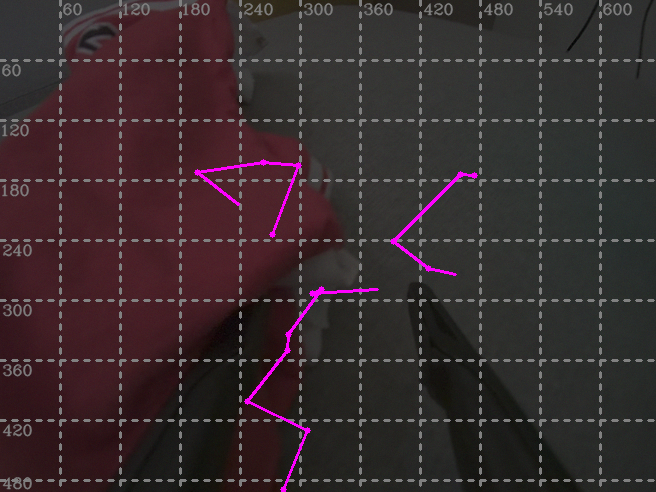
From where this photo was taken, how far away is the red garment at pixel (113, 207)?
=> about 0.103 m
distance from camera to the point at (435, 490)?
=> about 0.109 m
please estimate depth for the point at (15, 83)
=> about 0.398 m
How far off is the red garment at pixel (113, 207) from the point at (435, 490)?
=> about 0.134 m
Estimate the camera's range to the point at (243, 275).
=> about 0.090 m
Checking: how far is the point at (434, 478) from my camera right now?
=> about 0.111 m
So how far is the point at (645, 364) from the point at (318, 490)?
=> about 0.159 m
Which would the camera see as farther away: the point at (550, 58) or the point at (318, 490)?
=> the point at (550, 58)
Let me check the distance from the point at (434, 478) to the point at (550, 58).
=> about 0.408 m
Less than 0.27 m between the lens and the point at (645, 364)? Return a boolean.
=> true
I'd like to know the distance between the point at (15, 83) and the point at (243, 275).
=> about 0.491 m
